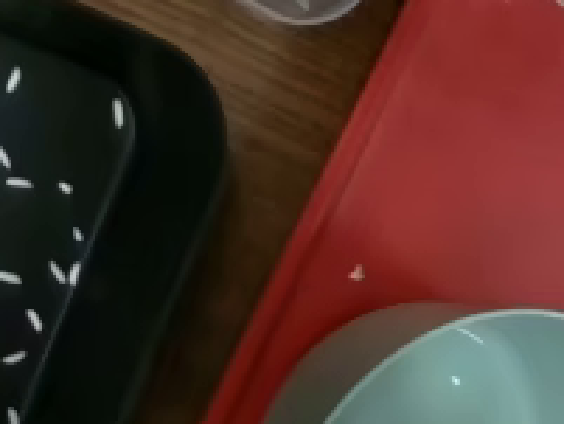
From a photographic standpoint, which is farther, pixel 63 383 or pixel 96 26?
pixel 63 383

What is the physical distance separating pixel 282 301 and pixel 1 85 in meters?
0.098

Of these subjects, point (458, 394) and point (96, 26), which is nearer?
point (96, 26)

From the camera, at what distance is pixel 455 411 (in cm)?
29.0

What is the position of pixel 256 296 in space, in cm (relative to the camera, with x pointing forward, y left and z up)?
(26.0, 0.8, -2.4)

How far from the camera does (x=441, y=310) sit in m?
0.268

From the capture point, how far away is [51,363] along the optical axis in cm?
23.5

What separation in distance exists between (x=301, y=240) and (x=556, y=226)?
0.085 m

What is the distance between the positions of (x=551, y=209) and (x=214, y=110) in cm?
13.3

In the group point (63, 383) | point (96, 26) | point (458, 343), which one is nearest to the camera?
point (96, 26)

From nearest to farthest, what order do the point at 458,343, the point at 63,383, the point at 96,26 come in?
the point at 96,26 → the point at 63,383 → the point at 458,343

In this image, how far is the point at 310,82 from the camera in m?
0.254

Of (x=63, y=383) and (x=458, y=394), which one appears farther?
(x=458, y=394)

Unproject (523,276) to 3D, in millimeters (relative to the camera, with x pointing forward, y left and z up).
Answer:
(292, -71, -20)

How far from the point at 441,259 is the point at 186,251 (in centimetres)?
9.7

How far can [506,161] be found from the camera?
0.282m

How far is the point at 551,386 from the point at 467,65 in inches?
3.87

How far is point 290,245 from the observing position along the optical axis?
0.256 m

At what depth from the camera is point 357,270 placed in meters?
0.268

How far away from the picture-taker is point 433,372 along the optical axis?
28.3 cm

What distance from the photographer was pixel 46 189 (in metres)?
0.226

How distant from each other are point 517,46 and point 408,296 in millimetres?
78

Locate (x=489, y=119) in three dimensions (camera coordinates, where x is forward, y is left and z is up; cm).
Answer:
(27.7, -5.8, 2.7)
